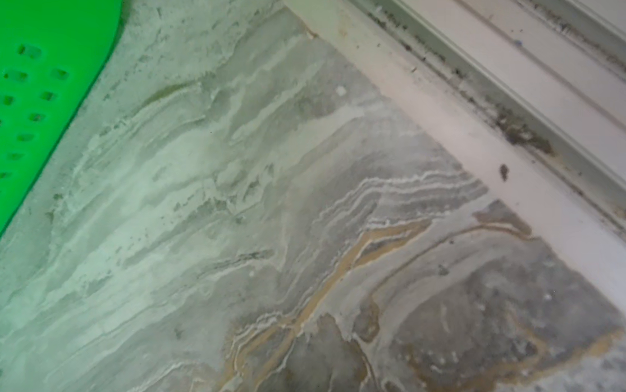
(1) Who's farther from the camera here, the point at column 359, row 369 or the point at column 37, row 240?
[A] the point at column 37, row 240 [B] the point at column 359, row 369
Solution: [A]
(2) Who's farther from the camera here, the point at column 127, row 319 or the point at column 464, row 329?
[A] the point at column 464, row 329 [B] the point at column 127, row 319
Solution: [B]
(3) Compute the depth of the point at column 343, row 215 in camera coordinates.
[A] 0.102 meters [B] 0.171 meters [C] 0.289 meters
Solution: [A]
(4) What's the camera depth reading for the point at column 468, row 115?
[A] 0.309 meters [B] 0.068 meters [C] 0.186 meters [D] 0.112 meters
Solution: [D]
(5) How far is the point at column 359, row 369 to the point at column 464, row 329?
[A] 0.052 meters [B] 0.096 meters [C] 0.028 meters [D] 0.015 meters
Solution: [C]
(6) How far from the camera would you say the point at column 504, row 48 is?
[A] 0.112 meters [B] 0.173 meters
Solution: [A]
